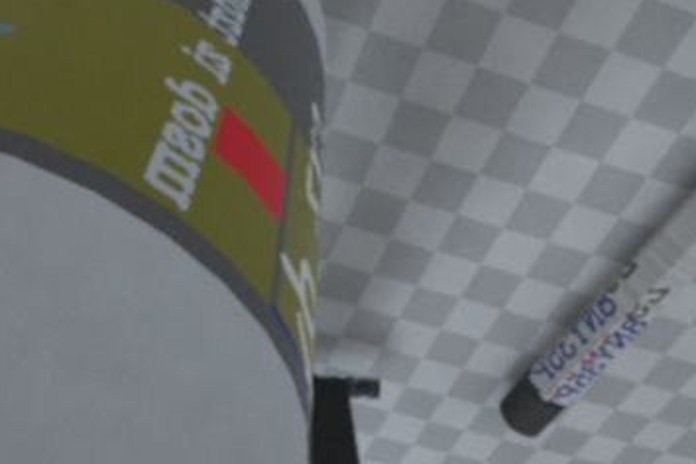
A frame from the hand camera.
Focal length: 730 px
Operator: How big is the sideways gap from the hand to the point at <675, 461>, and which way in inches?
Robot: 3 in to the right
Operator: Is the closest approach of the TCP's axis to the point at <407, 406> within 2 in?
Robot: Yep
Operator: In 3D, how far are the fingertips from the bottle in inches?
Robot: ~5 in
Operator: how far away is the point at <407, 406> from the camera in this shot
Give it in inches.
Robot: ~7 in
